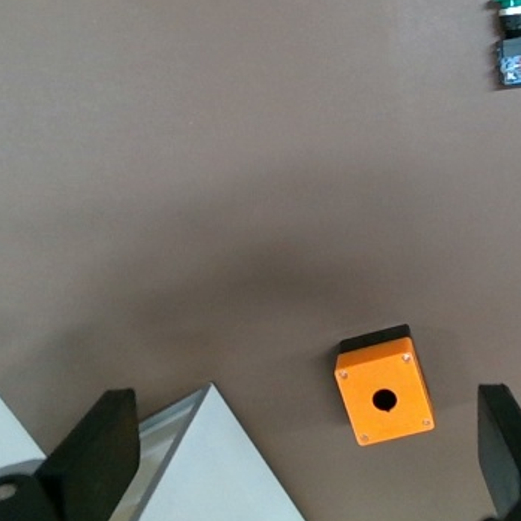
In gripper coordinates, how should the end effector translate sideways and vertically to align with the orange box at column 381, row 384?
In the gripper's own frame, pointing the fingers straight at the orange box at column 381, row 384 calls for a shift of 1.8 inches to the right and 6.2 inches down.
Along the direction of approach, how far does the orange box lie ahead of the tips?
13.2 inches more.
